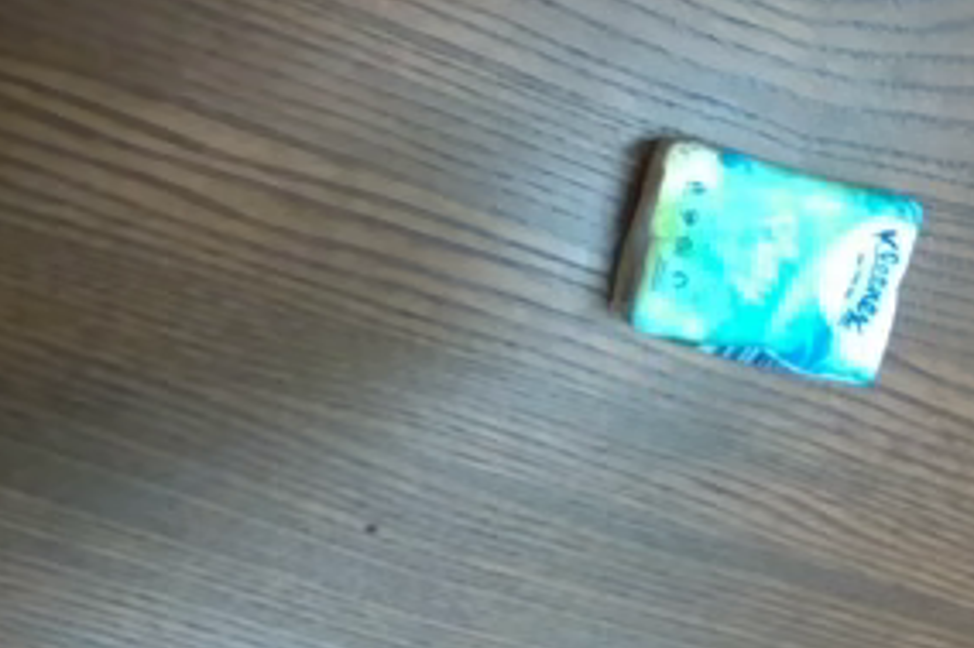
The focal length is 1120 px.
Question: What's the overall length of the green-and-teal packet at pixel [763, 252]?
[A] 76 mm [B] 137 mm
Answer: A

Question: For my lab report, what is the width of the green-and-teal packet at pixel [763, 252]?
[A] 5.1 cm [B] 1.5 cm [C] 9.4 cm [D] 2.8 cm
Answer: A

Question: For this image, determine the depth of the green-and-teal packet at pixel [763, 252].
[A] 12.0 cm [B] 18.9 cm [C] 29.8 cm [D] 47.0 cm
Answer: C

